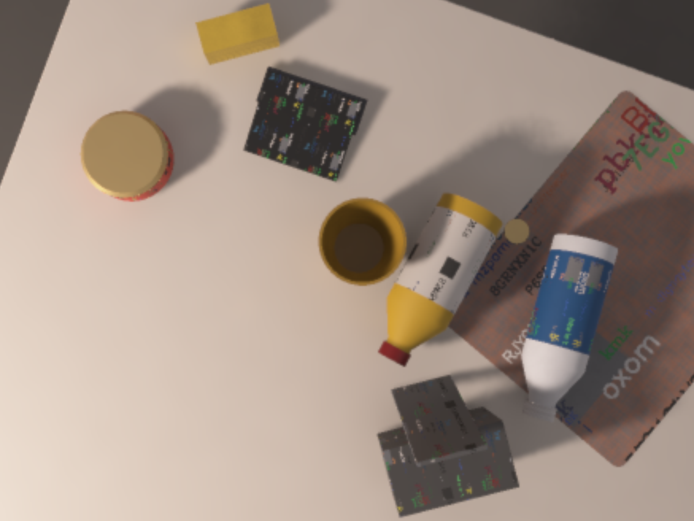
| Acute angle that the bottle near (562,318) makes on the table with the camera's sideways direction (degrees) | 74 deg |
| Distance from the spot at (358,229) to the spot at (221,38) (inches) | 9.0 in |
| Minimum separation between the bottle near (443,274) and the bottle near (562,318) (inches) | 2.1 in |
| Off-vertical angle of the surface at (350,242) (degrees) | 90 deg |
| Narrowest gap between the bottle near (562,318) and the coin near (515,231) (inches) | 1.0 in |
